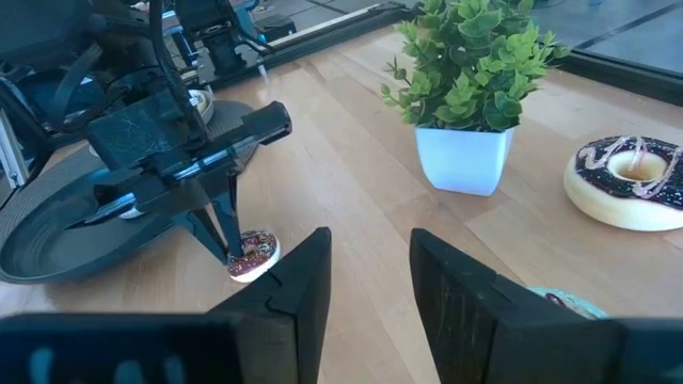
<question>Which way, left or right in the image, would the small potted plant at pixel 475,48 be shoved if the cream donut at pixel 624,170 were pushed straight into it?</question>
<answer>left</answer>
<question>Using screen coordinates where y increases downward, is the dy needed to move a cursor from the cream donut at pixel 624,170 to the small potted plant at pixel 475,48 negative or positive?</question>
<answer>negative</answer>
